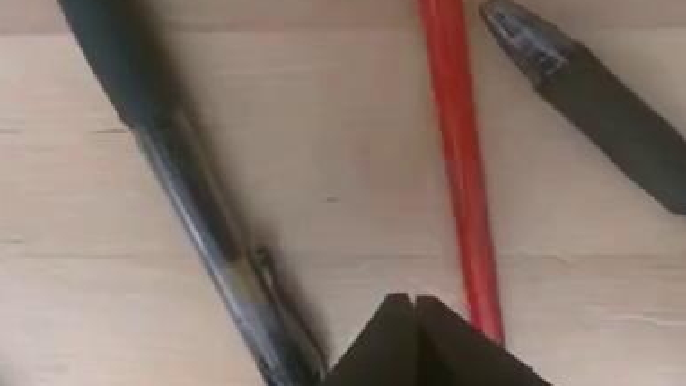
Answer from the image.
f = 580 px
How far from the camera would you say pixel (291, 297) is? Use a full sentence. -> The distance from the camera to pixel (291, 297) is 13.1 centimetres.
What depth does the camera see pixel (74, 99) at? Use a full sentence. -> Seen from the camera, pixel (74, 99) lies at a depth of 11.3 centimetres.
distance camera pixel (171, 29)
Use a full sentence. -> The camera is separated from pixel (171, 29) by 10.5 centimetres.
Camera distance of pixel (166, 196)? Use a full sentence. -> The distance from the camera to pixel (166, 196) is 12.1 centimetres.
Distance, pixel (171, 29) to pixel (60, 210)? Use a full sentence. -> The distance of pixel (171, 29) from pixel (60, 210) is about 4.8 centimetres.
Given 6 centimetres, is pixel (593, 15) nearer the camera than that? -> no
